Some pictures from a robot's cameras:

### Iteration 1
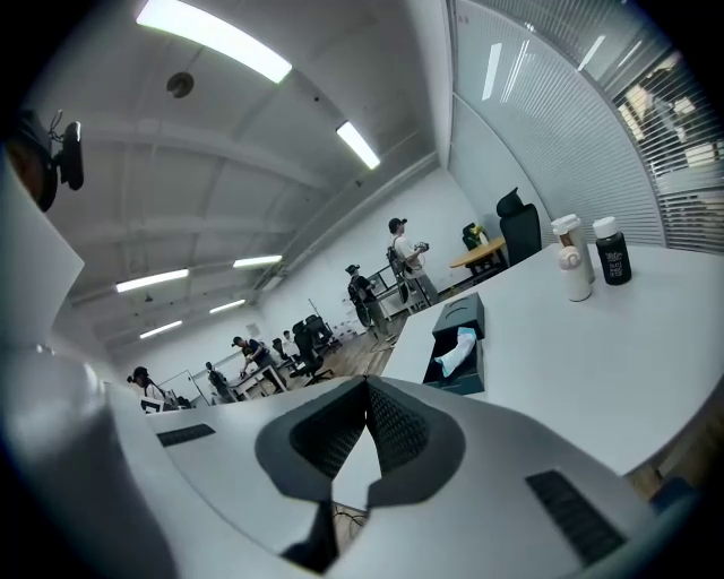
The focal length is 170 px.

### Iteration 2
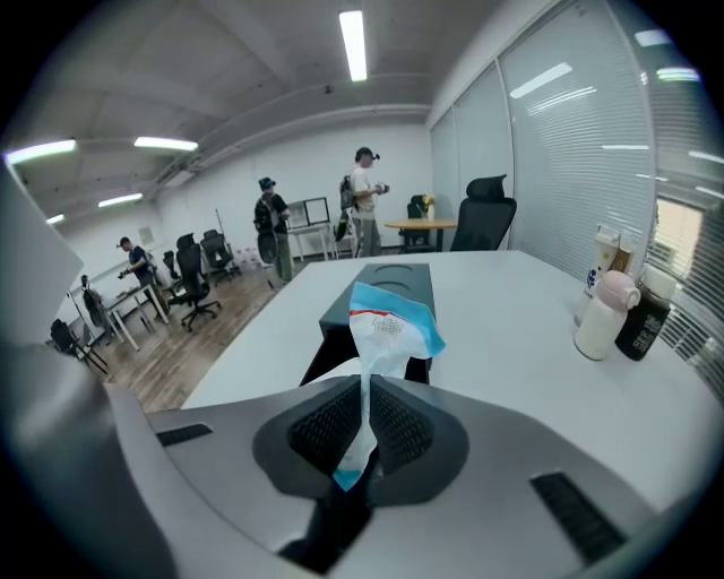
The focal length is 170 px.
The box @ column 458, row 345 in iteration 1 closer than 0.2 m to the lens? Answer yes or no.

No.

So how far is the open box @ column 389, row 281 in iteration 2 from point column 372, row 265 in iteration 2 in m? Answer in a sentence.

They're about 0.11 m apart.

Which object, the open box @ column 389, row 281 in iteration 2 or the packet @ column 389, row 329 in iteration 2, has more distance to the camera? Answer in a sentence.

The open box is the farther one.

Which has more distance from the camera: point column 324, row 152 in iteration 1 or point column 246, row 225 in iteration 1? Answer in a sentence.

The more distant is point column 246, row 225 in iteration 1.

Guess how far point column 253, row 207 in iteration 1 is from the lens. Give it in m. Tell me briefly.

Looks like 2.83 m.

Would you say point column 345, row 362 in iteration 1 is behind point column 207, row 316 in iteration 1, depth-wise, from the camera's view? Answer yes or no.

No.

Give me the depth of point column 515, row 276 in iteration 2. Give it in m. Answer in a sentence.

It's roughly 0.41 m from the lens.

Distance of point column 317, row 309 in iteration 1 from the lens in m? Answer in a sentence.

Point column 317, row 309 in iteration 1 sits about 5.03 m away.

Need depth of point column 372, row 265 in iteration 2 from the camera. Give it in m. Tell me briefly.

Somewhere near 0.41 m.

